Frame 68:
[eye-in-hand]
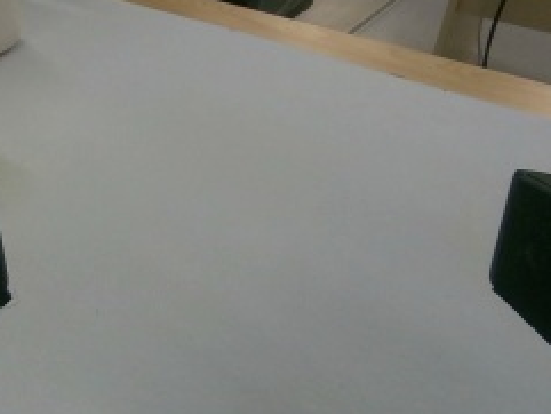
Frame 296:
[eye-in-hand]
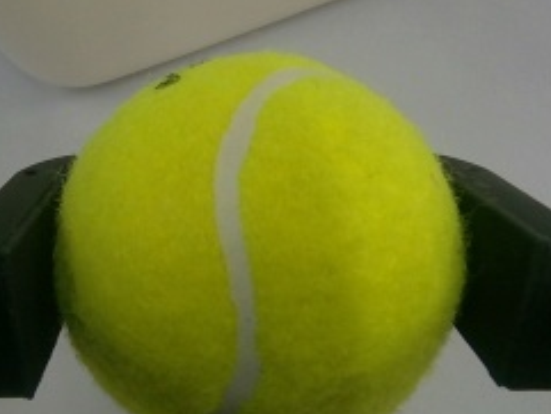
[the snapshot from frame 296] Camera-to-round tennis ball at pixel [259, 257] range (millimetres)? around 66 mm
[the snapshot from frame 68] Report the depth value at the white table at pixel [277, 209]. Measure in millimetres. around 292 mm
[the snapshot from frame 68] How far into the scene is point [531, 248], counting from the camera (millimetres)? around 89 mm
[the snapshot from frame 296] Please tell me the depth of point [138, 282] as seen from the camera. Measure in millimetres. around 67 mm
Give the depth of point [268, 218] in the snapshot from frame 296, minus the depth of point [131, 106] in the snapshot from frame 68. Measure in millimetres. -298 mm
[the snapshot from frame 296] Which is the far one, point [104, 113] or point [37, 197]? point [104, 113]
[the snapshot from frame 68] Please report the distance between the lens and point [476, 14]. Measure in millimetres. around 1473 mm
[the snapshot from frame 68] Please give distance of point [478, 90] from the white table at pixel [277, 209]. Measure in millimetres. around 249 mm
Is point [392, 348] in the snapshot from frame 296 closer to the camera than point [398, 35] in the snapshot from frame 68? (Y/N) Y
